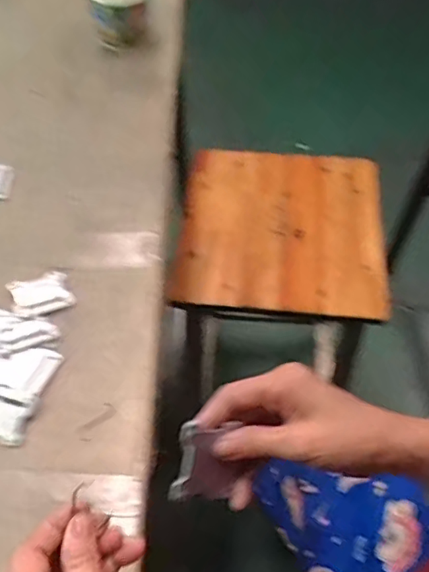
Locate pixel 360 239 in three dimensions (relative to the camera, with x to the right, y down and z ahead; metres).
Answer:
(0.207, -0.066, 0.763)

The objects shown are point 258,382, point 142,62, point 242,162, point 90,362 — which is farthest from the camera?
point 242,162

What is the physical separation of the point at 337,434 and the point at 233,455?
0.215ft

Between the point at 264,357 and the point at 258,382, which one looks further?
the point at 264,357

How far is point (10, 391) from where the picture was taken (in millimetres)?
474

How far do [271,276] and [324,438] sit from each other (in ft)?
1.415

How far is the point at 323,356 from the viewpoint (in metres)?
1.228

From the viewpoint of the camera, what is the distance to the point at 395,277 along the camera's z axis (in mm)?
1384

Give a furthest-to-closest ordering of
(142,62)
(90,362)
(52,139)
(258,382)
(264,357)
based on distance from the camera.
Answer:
1. (264,357)
2. (142,62)
3. (52,139)
4. (90,362)
5. (258,382)

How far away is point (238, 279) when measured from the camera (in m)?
0.736

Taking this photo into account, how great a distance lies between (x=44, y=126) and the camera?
0.654 metres

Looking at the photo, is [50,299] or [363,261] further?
[363,261]

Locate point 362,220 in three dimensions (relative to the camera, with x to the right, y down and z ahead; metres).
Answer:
(0.213, -0.094, 0.773)

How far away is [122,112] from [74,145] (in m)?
0.077

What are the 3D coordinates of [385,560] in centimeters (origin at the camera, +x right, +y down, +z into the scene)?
(14.6, 23.4, 46.2)

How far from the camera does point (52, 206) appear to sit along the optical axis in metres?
0.607

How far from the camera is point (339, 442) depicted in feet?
1.065

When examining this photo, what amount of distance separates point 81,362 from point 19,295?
0.320 ft

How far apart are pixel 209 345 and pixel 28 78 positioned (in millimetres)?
695

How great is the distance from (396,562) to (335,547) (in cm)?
9.7

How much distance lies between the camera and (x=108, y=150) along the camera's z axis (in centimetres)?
62.9

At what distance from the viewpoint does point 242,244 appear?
767mm

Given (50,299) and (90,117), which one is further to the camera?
(90,117)
